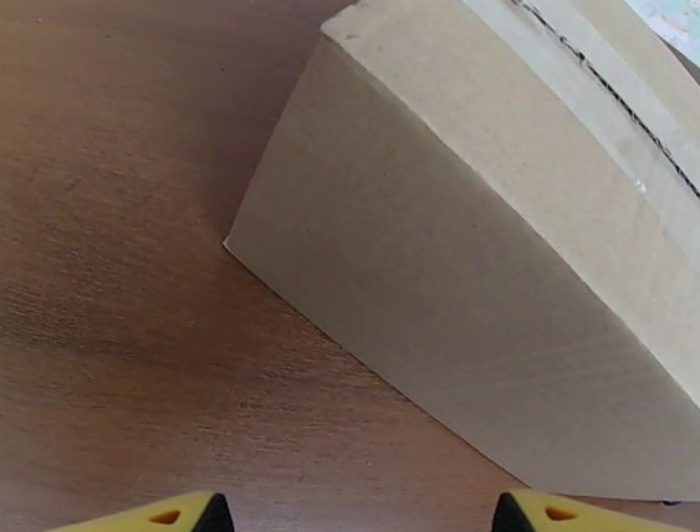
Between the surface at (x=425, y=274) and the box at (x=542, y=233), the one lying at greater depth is the surface at (x=425, y=274).
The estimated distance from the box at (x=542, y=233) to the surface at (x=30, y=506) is 23.0 centimetres.
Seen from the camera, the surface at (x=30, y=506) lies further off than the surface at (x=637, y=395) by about 3.8 centimetres.
